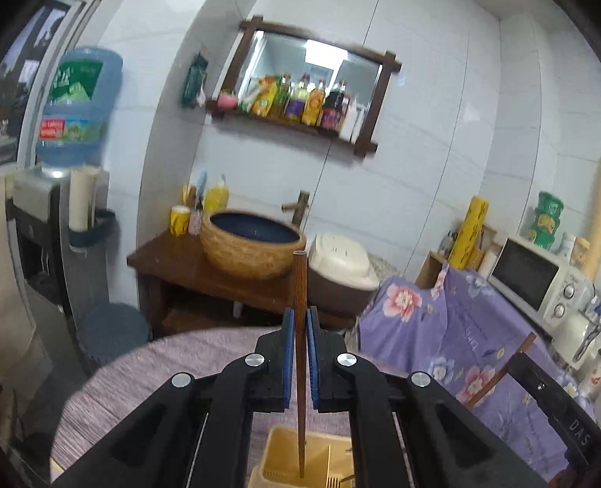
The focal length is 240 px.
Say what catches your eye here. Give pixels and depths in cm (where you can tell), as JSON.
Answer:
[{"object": "woven basin", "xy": [253, 246], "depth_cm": 67.4}, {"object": "dark wooden chopstick", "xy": [300, 364]}, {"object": "cream plastic utensil holder", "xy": [279, 472]}]

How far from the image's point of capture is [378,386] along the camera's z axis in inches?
2.42

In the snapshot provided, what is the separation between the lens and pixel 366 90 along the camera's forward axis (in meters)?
0.911

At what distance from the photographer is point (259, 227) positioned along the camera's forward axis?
3.184ft

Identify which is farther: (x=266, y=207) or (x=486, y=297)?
(x=266, y=207)

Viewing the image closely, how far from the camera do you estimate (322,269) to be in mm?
662

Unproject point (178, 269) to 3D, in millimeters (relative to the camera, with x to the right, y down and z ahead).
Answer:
(-384, 79, 680)

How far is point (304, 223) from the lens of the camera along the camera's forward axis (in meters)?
1.102

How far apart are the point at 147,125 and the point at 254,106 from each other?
444mm

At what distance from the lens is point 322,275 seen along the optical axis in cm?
66.2

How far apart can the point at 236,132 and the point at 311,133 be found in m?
0.335

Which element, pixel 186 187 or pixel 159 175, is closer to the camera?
pixel 159 175

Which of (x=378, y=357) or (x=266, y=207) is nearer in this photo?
(x=378, y=357)

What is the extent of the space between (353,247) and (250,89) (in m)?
0.790

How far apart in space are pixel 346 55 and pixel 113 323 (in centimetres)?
149.0

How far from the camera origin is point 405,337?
69.2 centimetres

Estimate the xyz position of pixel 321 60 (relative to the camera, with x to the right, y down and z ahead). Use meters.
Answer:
(0.095, -0.854, 0.858)

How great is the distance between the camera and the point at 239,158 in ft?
3.265
